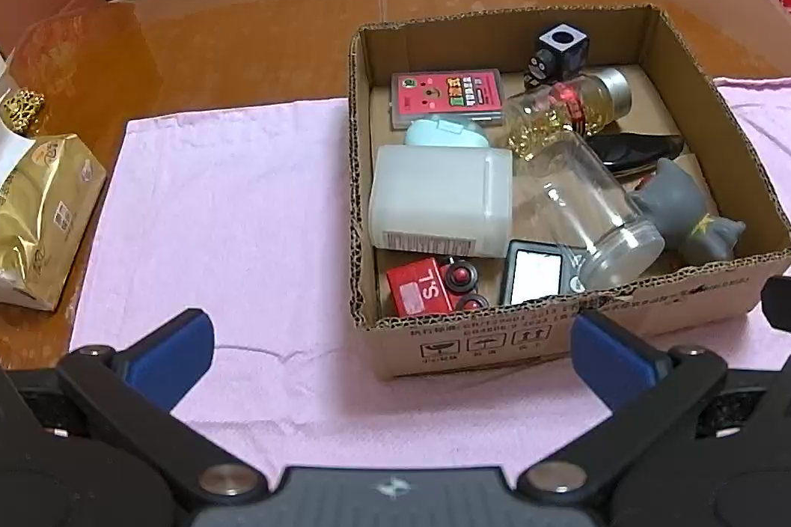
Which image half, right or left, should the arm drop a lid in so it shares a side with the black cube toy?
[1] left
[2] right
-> 2
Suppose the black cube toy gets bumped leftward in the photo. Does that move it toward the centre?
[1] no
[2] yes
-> 2
